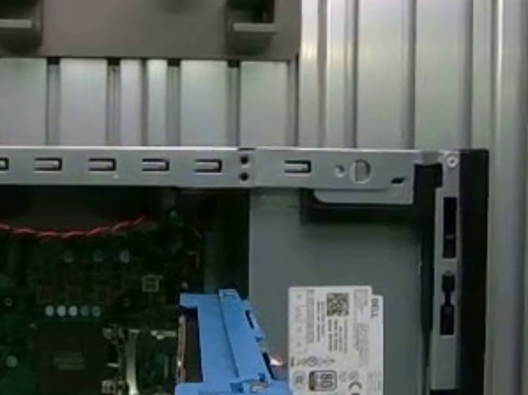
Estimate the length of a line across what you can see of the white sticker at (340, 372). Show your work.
Actual size ≈ 4.1 cm
Edge pixels: (290, 372), (382, 372)
Apparent size = 382 − 290 = 92 px
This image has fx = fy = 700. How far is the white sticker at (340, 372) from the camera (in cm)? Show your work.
Distance = focal length × actual size ÷ apparent size = 700 × 4.1 ÷ 92 = 31.2 cm
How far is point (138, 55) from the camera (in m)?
0.46
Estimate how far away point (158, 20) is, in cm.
45.7
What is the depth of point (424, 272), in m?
0.31
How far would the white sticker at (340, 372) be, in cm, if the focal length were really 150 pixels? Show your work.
Distance = focal length × actual size ÷ apparent size = 150 × 4.1 ÷ 92 = 6.7 cm
